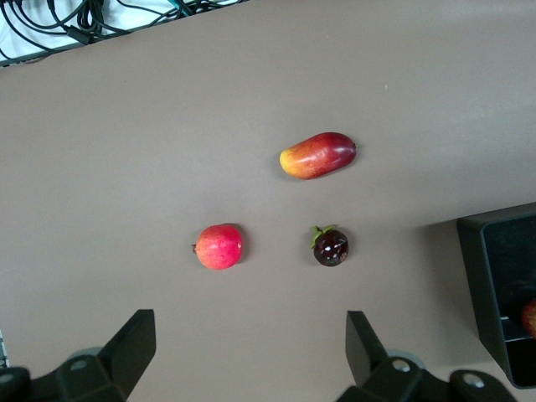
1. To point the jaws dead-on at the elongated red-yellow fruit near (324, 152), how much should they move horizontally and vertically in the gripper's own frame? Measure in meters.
0.093 meters right, 0.112 meters up
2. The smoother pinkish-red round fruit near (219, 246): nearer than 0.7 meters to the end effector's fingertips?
yep
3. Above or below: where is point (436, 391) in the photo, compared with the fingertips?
below
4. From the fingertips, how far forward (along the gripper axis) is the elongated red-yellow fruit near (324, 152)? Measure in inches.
13.7 inches
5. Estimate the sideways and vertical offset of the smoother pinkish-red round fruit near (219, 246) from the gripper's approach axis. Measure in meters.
0.075 meters left, 0.038 meters down
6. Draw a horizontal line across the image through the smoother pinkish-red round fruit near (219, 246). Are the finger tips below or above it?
below
